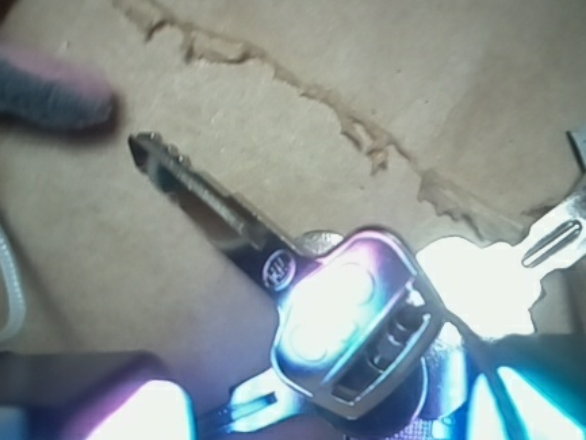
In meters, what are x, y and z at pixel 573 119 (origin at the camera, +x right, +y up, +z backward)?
(0.049, 0.018, -0.075)

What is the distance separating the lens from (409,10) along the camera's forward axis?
76mm

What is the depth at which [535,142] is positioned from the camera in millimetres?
75

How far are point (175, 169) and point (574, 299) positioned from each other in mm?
69

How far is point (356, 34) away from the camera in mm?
75

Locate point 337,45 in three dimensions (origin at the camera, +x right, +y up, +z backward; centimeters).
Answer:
(0.8, 3.0, -7.5)

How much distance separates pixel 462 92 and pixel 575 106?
0.021m

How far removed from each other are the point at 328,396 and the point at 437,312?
0.020 m

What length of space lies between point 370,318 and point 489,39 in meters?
0.053

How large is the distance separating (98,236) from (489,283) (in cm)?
6.4

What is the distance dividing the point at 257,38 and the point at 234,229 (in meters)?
0.033

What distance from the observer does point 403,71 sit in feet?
0.247

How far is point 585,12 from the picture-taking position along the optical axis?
75 millimetres

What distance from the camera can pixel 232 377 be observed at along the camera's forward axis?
72 millimetres

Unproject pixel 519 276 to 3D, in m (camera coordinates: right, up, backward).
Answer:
(0.037, -0.009, -0.071)

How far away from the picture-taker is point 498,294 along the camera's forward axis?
70mm

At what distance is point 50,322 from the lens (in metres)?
0.072

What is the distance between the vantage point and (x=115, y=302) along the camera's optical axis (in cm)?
7.2
